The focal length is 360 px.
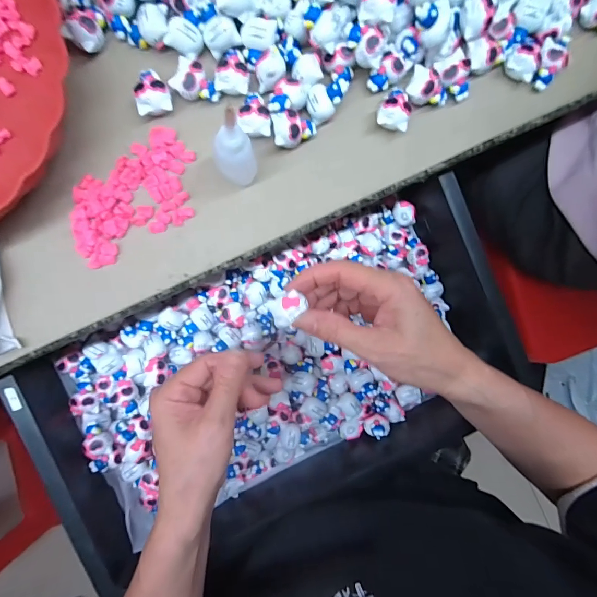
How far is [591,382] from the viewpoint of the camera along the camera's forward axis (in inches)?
42.88

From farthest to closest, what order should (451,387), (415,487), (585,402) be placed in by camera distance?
1. (585,402)
2. (415,487)
3. (451,387)

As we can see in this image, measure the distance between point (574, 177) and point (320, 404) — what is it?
0.391m

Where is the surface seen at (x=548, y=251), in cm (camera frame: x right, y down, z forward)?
(32.6, -6.1, 48.3)

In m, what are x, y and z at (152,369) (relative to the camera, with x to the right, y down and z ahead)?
(-0.144, 0.070, 0.343)

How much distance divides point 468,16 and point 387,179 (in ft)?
0.430

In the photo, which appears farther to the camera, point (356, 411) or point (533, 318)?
point (533, 318)

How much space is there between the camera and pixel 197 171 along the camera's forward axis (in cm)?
28.4

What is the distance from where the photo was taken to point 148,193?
0.909 ft

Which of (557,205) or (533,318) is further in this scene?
(533,318)

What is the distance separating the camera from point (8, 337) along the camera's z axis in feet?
0.847

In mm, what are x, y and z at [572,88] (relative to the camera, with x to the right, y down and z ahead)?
(248, -190, 339)

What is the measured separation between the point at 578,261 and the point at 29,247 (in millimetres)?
595

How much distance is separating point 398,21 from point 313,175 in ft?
0.437

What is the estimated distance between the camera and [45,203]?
0.270m

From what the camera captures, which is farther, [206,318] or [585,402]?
[585,402]

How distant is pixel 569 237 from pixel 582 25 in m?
0.222

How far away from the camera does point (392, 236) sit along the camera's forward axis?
1.287ft

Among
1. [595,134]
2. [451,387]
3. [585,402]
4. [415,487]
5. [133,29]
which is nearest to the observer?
[451,387]

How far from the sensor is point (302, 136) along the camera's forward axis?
285 millimetres

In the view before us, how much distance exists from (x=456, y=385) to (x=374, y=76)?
0.245m

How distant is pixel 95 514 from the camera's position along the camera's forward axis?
0.341m

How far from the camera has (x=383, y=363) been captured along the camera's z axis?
23.2 cm
